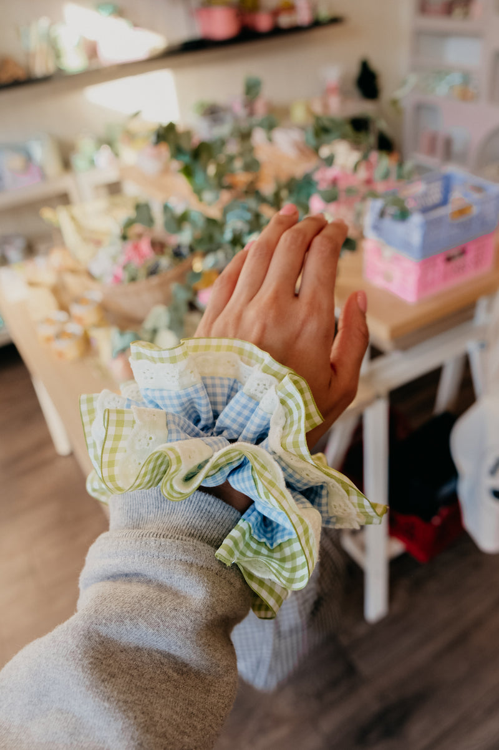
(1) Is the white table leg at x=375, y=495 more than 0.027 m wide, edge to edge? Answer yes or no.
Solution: yes
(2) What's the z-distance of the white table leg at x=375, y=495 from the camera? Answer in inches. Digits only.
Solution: 66.9
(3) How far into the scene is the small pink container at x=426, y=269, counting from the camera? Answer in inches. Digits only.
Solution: 56.9
